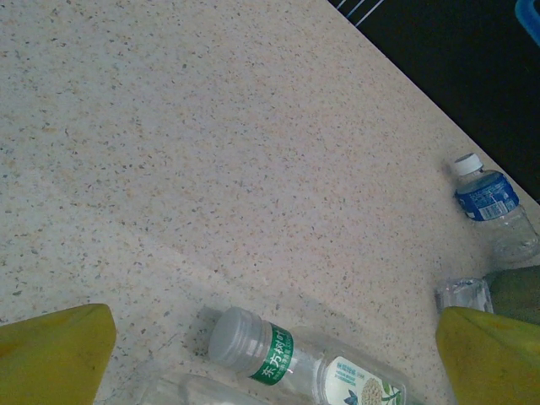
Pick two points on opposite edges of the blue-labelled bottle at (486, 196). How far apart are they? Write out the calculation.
True span: about 16.7 cm
Edge pixels: (462, 157), (526, 259)
Apparent span = sqrt((526 - 462)^2 + (259 - 157)^2) = 120 px
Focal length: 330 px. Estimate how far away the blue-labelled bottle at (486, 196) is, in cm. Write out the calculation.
Distance = focal length * true span / apparent span = 330 * 16.7 / 120 = 45.9 cm
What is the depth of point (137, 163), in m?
0.257
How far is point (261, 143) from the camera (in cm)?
32.5
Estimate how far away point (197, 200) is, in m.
0.275
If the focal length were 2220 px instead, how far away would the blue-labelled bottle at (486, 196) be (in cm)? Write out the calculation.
Distance = focal length * true span / apparent span = 2220 * 16.7 / 120 = 308.9 cm
